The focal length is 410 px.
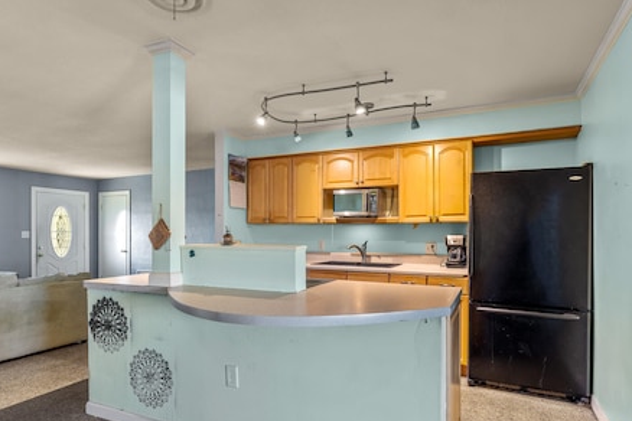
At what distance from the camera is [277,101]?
374 cm

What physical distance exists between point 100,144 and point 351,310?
508cm

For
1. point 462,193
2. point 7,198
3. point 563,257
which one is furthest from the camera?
point 7,198

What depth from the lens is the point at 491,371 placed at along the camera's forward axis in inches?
125

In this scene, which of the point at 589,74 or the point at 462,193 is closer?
the point at 589,74

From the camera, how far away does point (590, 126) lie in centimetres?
312

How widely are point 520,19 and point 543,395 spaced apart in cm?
263

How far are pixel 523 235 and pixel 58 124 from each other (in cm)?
470

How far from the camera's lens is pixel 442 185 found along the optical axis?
3900 mm

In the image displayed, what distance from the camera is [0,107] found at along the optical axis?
383 centimetres

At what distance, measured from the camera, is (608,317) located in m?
2.54

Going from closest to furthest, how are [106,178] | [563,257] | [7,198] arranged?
[563,257] → [7,198] → [106,178]

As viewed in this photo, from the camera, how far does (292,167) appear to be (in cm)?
467

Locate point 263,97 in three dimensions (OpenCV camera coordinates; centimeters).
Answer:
(-46, -98, 361)

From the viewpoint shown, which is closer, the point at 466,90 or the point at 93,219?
the point at 466,90

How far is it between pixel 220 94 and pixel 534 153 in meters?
2.96

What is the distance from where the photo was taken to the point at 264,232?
498cm

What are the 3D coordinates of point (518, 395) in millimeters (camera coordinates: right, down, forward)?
(1551, 1426, 3042)

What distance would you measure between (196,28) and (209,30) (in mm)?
75

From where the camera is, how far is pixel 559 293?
117 inches

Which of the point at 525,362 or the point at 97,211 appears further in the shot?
the point at 97,211

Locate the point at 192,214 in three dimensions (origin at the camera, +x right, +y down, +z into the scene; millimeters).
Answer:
(-2268, 86, 7432)

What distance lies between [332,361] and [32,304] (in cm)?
344
